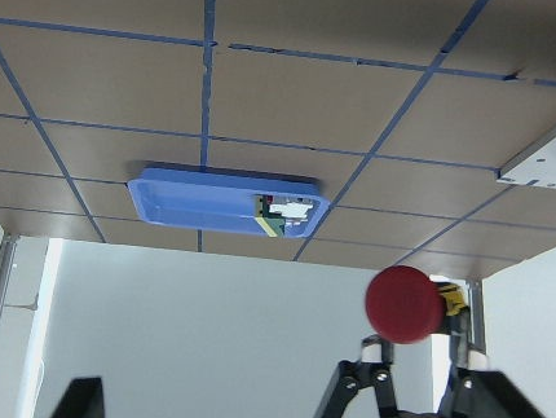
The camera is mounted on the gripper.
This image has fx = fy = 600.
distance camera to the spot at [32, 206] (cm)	122
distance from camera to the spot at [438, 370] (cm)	38
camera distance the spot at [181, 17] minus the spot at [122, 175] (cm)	-44
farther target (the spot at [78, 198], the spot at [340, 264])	spot at [340, 264]
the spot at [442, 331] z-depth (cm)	36
